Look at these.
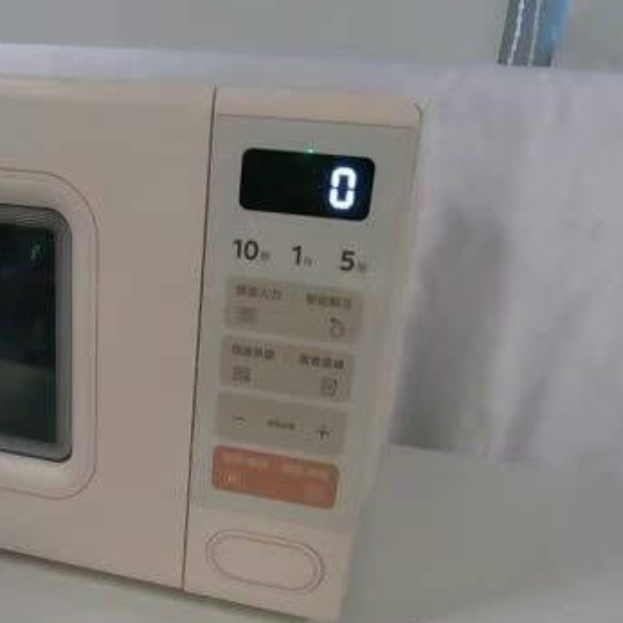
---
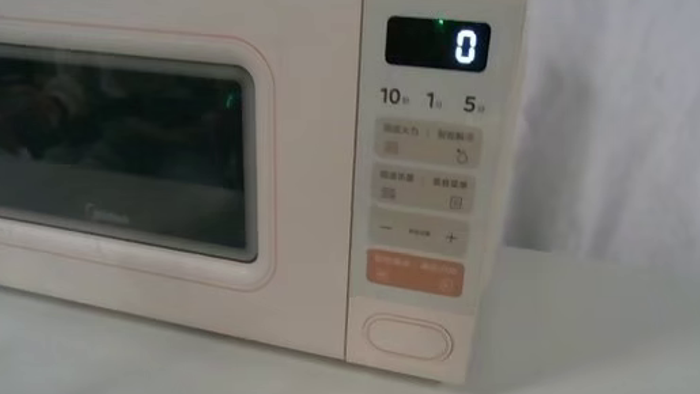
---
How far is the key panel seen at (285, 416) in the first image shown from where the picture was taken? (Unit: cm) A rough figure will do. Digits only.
31
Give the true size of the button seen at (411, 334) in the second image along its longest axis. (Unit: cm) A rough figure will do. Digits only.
6
